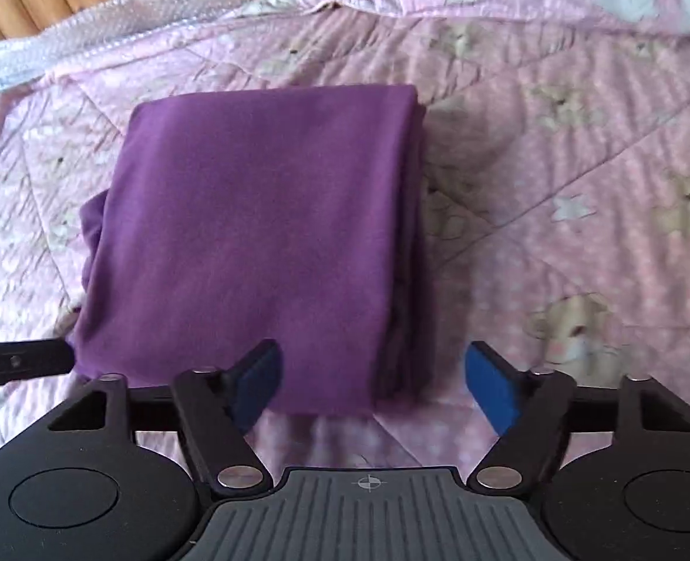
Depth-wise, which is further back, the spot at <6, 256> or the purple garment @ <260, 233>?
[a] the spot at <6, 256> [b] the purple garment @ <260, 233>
a
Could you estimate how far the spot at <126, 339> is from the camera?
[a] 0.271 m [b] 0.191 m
b
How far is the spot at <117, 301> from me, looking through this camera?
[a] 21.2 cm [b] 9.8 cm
a
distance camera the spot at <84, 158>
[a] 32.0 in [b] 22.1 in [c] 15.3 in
c
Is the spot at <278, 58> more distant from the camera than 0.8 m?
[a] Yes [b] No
b
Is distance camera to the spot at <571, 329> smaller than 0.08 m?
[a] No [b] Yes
a
